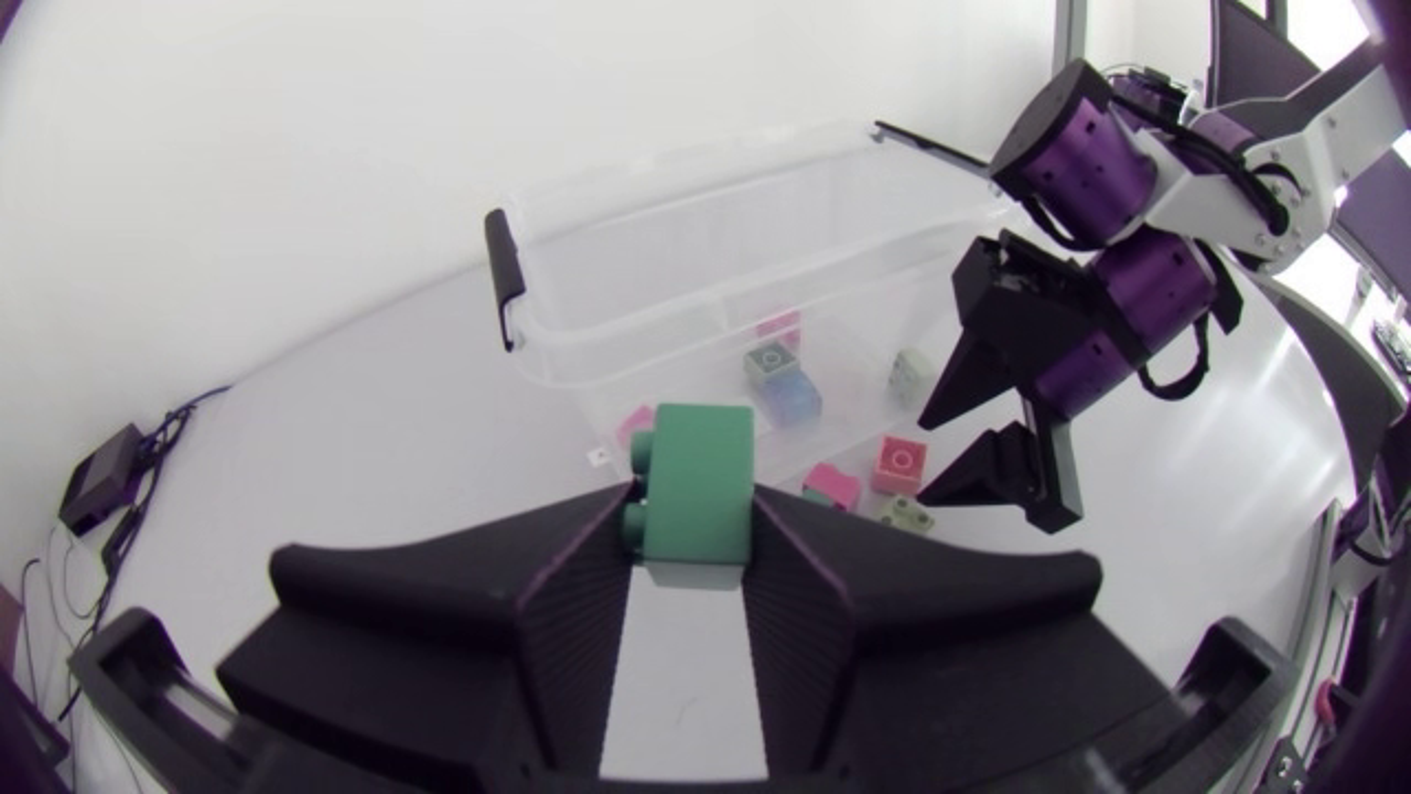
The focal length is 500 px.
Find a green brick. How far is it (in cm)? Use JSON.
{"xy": [702, 464], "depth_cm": 9.3}
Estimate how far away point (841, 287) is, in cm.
18.9
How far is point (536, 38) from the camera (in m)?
0.483
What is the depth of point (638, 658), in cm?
23.9
